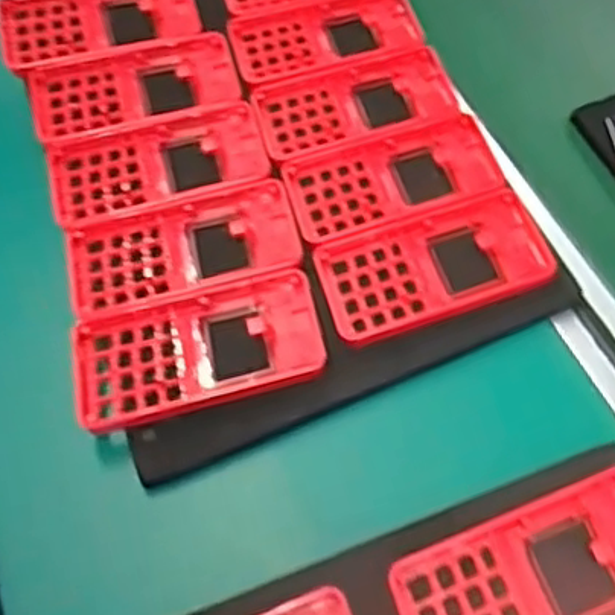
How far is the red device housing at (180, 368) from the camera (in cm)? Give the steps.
Edge pixels: (72, 387), (320, 323)
Real span ≈ 12.9 cm
Span in the image = √((320 − 72)² + (387 − 323)²) = 256 px
Focal length ≈ 880 px
Depth = focal length × real span ÷ span in the image = 880 × 12.9 ÷ 256 = 44.3 cm
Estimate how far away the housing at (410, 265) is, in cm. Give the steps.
Edge pixels: (326, 305), (545, 238)
Real span ≈ 12.4 cm
Span in the image = √((545 − 326)² + (305 − 238)²) = 229 px
Depth = focal length × real span ÷ span in the image = 880 × 12.4 ÷ 229 = 47.7 cm
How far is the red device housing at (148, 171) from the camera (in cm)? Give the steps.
Edge pixels: (50, 190), (262, 136)
Real span ≈ 12.8 cm
Span in the image = √((262 − 50)² + (190 − 136)²) = 219 px
Depth = focal length × real span ÷ span in the image = 880 × 12.8 ÷ 219 = 51.4 cm
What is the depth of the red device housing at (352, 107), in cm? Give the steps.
Edge pixels: (259, 127), (447, 76)
Real span ≈ 12.2 cm
Span in the image = √((447 − 259)² + (127 − 76)²) = 195 px
Depth = focal length × real span ÷ span in the image = 880 × 12.2 ÷ 195 = 55.1 cm
